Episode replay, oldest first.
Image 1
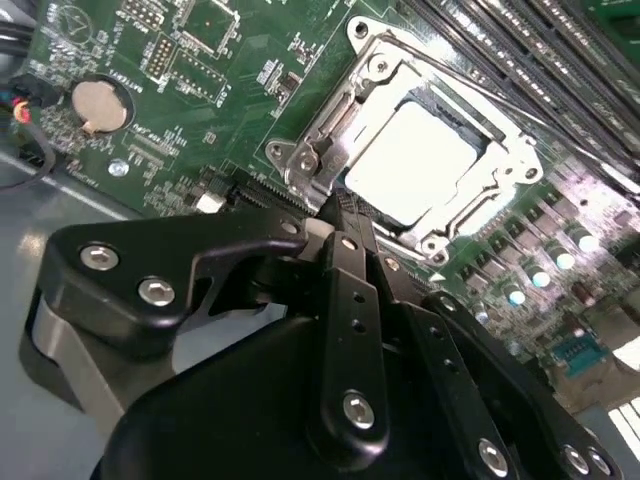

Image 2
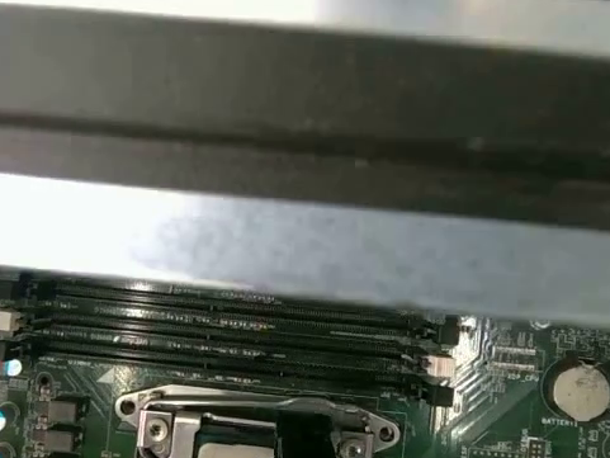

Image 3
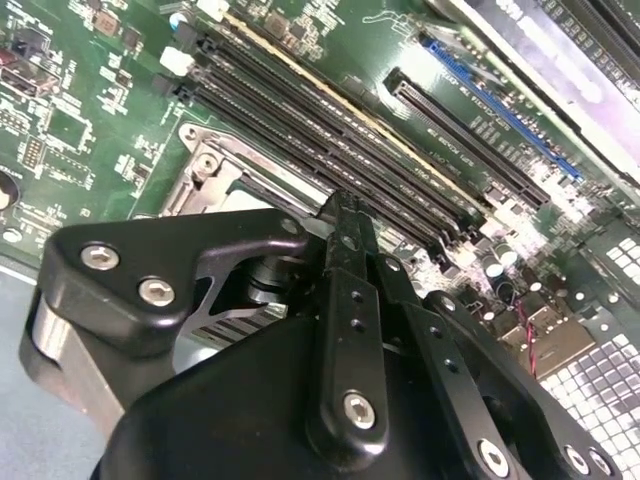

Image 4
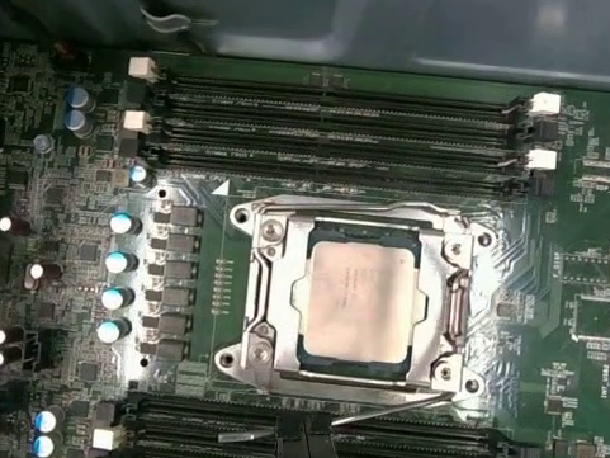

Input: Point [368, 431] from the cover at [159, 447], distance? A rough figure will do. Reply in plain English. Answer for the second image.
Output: Point [368, 431] and the cover at [159, 447] are 3 inches apart.
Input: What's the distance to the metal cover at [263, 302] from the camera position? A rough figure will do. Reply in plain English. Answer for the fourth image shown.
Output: Seen from the camera, the metal cover at [263, 302] lies at a depth of 7 inches.
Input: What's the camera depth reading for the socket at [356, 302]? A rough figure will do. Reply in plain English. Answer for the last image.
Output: The camera is separated from the socket at [356, 302] by 7 inches.
